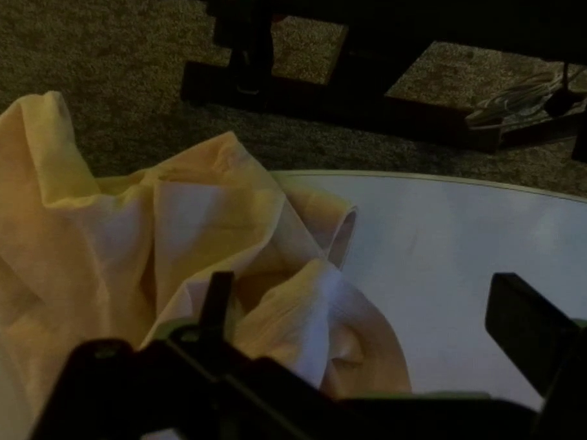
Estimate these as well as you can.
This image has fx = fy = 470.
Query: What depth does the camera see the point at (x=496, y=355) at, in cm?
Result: It's about 26.6 centimetres away.
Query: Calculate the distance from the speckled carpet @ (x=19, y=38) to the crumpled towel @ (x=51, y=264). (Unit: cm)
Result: Best guess: 96.1 centimetres.
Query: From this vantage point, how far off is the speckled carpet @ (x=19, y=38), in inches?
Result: 38.4 inches or so.
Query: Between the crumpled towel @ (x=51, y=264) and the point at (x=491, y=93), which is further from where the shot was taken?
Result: The more distant is the point at (x=491, y=93).
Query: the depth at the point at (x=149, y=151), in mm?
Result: I'd say 980 millimetres.
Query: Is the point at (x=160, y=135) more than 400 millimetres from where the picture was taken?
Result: Yes.
